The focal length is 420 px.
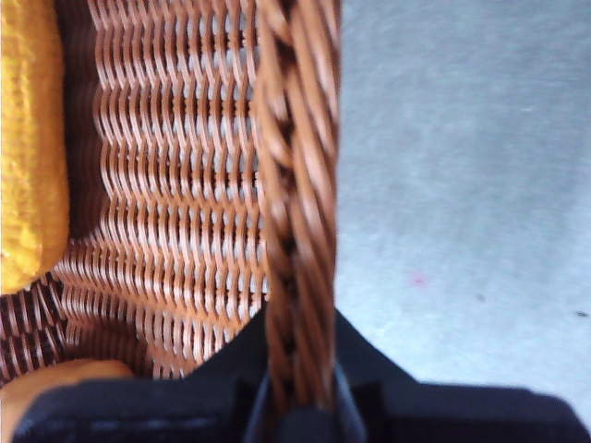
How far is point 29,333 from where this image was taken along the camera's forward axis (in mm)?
227

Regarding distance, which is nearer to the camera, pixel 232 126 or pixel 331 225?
pixel 331 225

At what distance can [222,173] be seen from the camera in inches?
6.82

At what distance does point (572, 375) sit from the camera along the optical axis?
250 mm

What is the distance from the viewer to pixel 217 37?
16.6cm

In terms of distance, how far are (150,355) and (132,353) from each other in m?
0.012

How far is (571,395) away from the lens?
0.251 metres

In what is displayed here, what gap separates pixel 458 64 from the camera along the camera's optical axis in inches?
9.96

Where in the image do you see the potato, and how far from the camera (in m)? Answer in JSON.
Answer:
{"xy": [66, 378], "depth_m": 0.207}

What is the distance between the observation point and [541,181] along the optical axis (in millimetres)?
244

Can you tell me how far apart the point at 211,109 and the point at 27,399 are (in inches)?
6.49

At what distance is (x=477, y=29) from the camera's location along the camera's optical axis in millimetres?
247

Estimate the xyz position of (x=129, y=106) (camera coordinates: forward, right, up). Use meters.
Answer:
(0.189, -0.078, 0.052)

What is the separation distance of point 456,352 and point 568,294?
2.98 inches

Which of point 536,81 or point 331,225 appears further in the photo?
point 536,81

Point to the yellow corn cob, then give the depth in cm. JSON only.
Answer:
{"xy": [30, 139], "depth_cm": 19.0}

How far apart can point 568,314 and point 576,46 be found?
6.00 inches

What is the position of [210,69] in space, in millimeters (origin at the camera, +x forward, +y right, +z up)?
(169, -38, 61)
